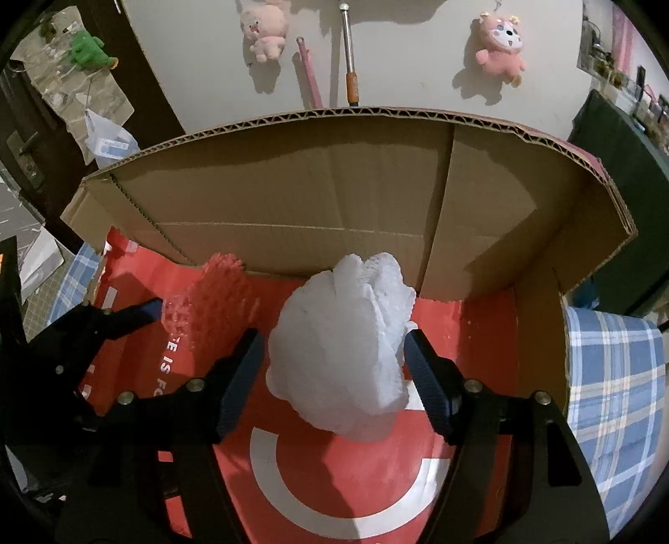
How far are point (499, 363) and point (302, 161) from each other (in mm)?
162

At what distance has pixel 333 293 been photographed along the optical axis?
0.382ft

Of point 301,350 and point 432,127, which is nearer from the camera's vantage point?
point 432,127

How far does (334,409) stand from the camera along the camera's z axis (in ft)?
0.36

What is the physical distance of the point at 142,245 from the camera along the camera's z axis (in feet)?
0.70

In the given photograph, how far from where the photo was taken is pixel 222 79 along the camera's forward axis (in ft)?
2.65

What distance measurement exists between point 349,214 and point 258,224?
0.06 m

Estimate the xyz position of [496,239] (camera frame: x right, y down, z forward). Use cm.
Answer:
(8.3, -1.4, 11.1)

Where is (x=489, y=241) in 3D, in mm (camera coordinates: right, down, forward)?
(80, -13, 114)

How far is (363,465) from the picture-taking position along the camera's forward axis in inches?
5.18

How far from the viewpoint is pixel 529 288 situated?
0.395 ft

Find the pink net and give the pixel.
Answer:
[208, 297]

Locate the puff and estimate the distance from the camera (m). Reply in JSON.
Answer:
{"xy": [341, 351], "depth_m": 0.106}

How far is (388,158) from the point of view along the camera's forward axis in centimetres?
9.1

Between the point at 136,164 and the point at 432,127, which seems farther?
the point at 136,164

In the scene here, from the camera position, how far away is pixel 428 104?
0.76 metres

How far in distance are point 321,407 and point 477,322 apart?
12.4cm

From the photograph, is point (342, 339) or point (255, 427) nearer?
point (342, 339)

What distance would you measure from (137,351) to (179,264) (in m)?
0.10
